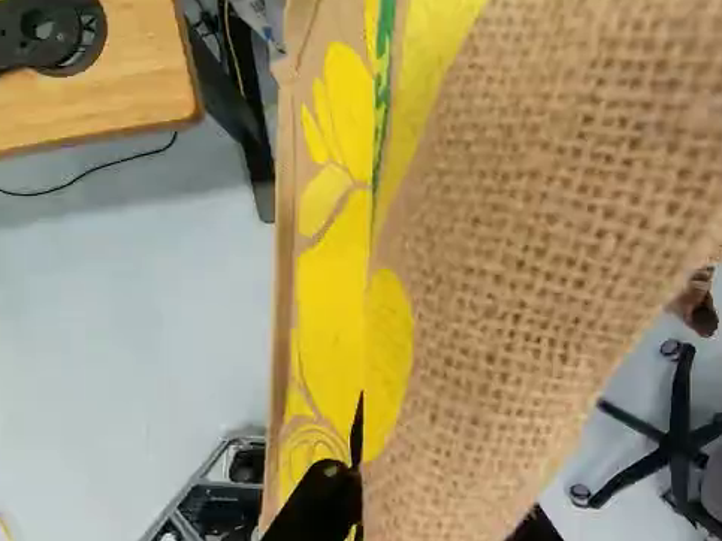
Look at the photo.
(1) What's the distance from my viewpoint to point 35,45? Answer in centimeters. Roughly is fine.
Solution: 39 centimeters
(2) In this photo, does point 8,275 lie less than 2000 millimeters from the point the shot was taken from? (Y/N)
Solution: Y
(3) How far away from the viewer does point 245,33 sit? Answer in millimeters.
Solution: 1053 millimeters
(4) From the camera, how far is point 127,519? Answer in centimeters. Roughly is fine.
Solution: 110 centimeters
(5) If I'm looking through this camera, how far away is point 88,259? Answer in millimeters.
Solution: 1094 millimeters
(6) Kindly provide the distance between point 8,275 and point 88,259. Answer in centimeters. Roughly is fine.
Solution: 22 centimeters
